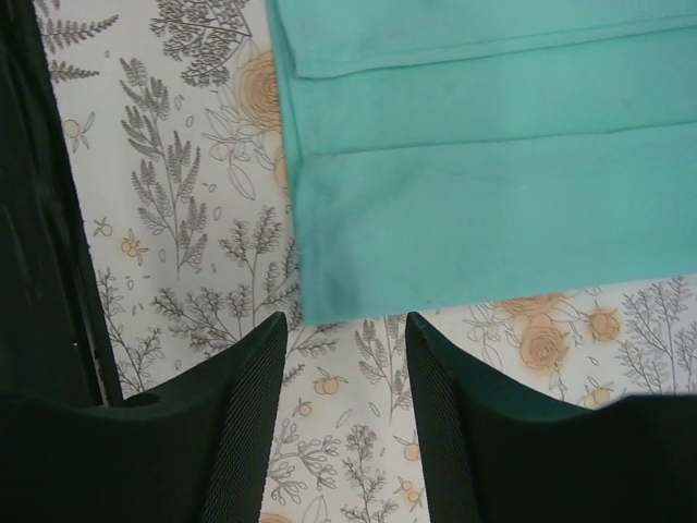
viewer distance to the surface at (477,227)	235 millimetres
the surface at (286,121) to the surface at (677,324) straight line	257 millimetres
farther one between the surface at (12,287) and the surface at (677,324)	the surface at (677,324)
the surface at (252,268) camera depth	230 millimetres
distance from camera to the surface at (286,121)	217 millimetres
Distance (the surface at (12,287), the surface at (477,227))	249 millimetres
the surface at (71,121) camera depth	210 millimetres
